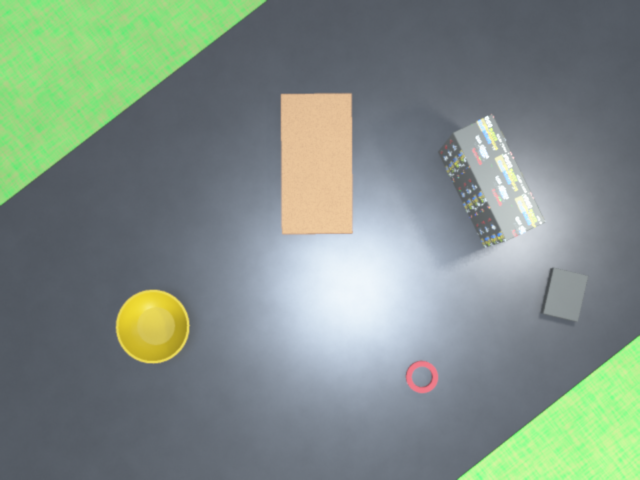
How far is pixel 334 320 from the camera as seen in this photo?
178.6 cm

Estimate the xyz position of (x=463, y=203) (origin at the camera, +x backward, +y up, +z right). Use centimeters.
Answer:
(-178.8, 5.6, 22.0)

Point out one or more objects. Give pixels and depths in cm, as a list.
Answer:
- box (490, 182): 158.5 cm

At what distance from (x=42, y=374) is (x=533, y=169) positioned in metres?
0.816

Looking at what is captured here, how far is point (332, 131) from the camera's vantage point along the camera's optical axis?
1.770 metres

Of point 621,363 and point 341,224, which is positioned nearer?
point 341,224

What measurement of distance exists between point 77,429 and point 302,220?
46.8 centimetres

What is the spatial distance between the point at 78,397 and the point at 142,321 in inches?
5.96

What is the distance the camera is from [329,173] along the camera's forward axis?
69.55 inches

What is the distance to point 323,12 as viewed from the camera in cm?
181.0

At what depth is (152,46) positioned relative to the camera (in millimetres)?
2656

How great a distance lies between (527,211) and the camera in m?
1.583

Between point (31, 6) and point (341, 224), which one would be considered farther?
point (31, 6)

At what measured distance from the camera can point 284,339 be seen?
1785 millimetres

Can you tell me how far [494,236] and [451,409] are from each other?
0.295 meters

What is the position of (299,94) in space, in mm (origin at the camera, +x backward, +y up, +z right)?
(-1773, 221, -31)

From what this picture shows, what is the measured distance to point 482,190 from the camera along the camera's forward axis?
5.197ft
